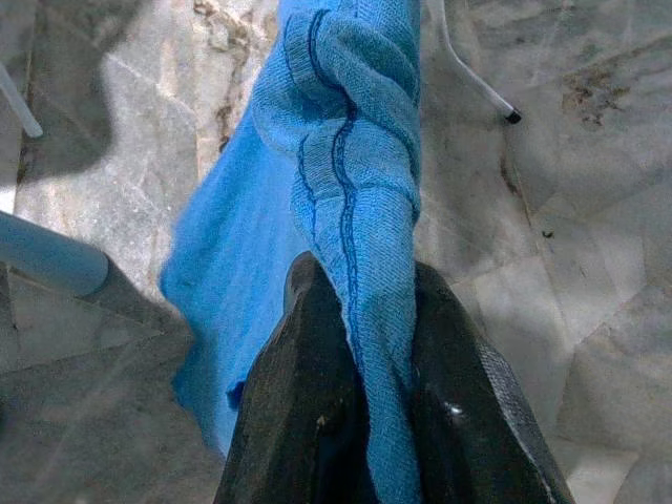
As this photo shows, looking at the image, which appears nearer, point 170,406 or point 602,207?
point 170,406

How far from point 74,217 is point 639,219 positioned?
105.7 cm

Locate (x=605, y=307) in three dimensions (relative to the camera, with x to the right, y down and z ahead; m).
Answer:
(0.488, 0.103, 0.779)

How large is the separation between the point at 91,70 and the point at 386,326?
960 mm

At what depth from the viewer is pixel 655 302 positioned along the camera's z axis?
79.5 cm

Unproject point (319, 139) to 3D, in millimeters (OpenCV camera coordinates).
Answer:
(-4, -22, 85)

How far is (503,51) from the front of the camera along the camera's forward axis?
92.1cm

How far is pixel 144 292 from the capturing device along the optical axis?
697 mm

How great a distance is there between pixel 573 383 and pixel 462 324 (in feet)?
2.624

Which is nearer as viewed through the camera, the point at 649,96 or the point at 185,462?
the point at 185,462

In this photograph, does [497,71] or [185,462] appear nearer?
[185,462]

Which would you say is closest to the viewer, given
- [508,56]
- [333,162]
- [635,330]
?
[333,162]

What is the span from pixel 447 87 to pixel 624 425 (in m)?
0.703

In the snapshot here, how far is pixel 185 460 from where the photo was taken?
0.639 meters

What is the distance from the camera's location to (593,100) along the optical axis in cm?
91.4

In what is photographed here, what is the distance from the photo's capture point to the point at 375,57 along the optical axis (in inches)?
3.45

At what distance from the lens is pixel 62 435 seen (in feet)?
2.071

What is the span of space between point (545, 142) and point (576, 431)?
54.8 cm

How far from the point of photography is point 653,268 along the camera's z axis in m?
0.817

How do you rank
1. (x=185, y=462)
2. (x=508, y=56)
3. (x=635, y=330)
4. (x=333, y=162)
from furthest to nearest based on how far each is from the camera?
1. (x=508, y=56)
2. (x=635, y=330)
3. (x=185, y=462)
4. (x=333, y=162)

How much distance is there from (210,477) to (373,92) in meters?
0.695

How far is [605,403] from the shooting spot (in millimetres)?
727

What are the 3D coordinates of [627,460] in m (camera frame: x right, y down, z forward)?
(0.478, 0.348, 0.705)
